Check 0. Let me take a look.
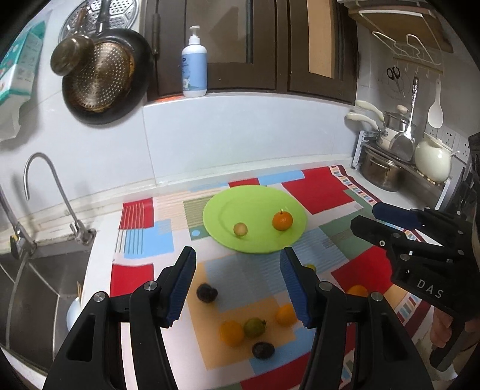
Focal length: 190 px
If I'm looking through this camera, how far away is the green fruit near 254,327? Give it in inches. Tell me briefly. About 7.6 inches from the camera.
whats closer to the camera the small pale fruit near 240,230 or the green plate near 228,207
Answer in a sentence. The closer one is the small pale fruit.
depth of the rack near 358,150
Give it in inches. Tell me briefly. 22.7 inches, roughly.
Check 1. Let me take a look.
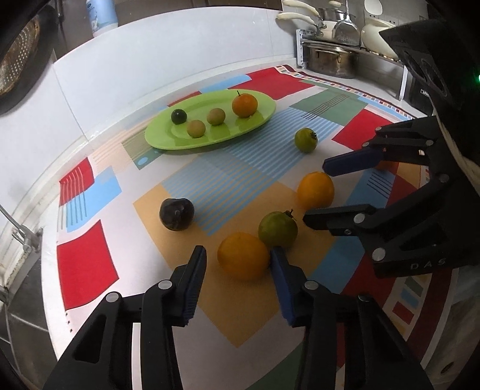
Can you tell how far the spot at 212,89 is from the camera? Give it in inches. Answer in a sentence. It's about 14.9 inches away.
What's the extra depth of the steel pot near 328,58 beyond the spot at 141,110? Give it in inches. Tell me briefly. Roughly 3.6 inches farther from the camera.
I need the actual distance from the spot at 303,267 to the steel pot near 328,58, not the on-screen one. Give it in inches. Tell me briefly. Close to 25.3 inches.
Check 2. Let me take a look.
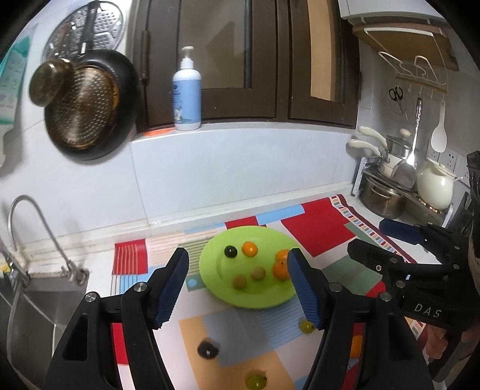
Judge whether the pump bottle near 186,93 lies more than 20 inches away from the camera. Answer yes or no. No
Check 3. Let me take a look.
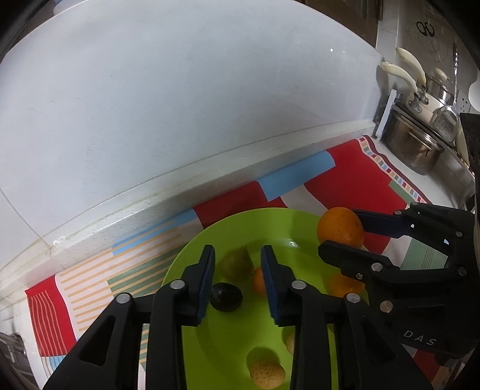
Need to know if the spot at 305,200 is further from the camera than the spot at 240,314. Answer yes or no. Yes
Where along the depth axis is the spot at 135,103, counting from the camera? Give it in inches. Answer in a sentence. It's 4.3 inches away.
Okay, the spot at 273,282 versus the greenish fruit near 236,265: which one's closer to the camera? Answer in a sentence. That would be the spot at 273,282.
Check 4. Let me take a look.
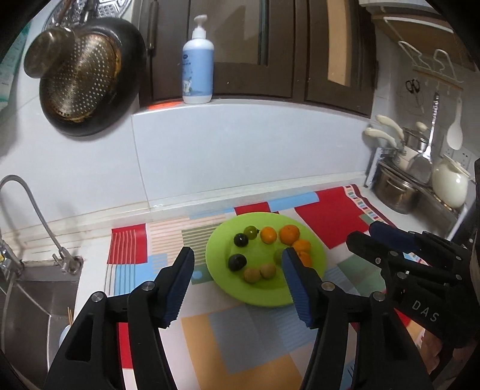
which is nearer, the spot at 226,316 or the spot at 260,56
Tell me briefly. Going with the spot at 226,316.
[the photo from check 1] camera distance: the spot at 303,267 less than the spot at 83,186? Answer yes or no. Yes
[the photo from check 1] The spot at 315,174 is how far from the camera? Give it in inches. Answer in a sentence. I'd estimate 5.5 inches.
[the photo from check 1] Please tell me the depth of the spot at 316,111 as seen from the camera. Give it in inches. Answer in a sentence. The camera is 10.6 inches from the spot at 316,111.
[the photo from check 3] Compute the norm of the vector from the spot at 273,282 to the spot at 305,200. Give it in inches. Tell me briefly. Approximately 6.9 inches.
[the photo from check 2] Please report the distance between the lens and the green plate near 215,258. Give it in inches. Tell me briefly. About 14.4 inches from the camera.
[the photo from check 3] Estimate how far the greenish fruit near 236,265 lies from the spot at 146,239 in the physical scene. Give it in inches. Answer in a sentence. It's about 3.8 inches.
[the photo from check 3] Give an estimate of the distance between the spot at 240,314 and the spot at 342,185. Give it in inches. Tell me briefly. Estimated: 9.1 inches.
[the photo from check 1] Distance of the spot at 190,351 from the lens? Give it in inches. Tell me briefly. Close to 3.6 inches.
